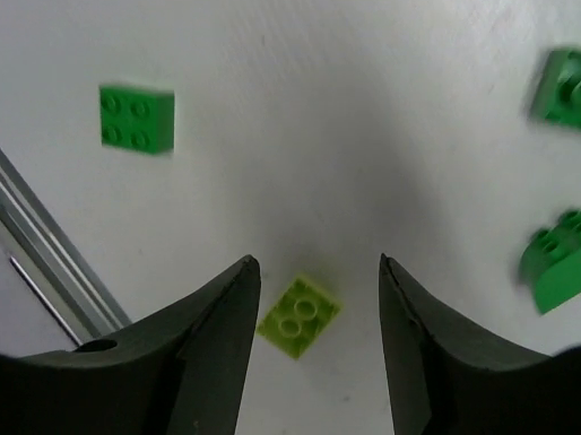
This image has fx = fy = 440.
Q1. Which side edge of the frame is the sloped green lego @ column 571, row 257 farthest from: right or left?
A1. Left.

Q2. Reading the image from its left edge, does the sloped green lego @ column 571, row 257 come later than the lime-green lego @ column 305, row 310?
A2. Yes.

